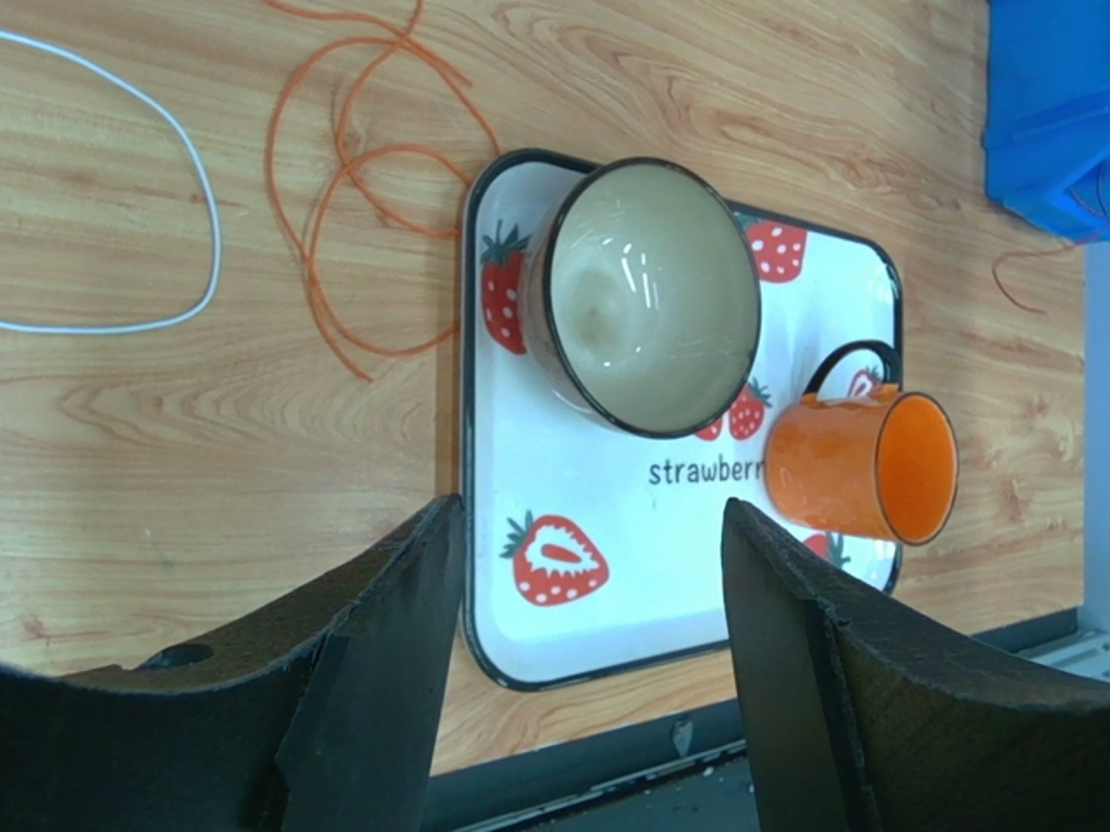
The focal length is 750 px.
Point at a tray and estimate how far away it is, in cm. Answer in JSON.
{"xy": [594, 503], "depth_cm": 40.3}
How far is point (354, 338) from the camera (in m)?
0.33
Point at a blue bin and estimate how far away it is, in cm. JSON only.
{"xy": [1086, 143], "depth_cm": 59.0}
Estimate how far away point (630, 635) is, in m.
0.41
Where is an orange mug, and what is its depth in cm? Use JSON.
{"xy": [861, 451], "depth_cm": 42.0}
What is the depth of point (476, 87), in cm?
36.7
